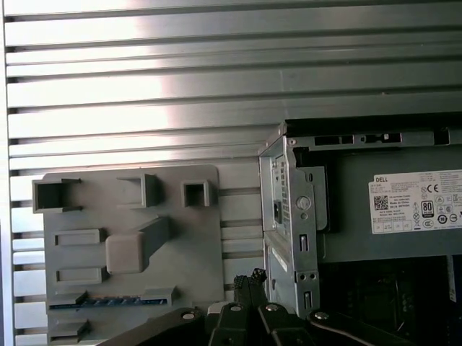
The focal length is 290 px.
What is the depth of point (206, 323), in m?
0.107
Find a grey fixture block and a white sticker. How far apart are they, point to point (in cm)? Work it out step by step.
Grey fixture block: at (52, 194), depth ≈ 33.8 cm
White sticker: at (409, 202), depth ≈ 20.5 cm
Difference across the image ≈ 34.2 cm
Depth difference = 33.8 − 20.5 = 13.3 cm
Distance = √(difference across the image² + depth difference²) = √(34.2² + 13.3²) = 36.7 cm
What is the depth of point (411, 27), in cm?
37.1
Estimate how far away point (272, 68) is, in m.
0.367
